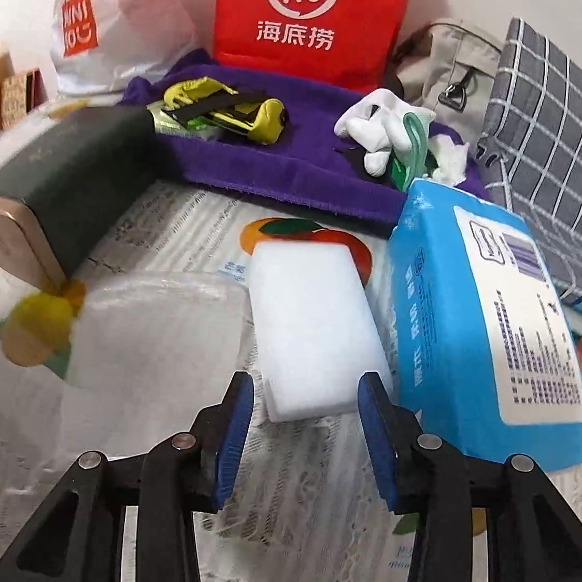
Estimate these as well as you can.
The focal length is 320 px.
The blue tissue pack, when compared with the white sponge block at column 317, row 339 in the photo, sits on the right.
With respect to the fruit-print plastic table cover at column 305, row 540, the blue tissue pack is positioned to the right in the frame.
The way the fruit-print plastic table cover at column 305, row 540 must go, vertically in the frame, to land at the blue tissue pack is up.
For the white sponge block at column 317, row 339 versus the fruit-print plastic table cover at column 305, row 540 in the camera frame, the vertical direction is up.
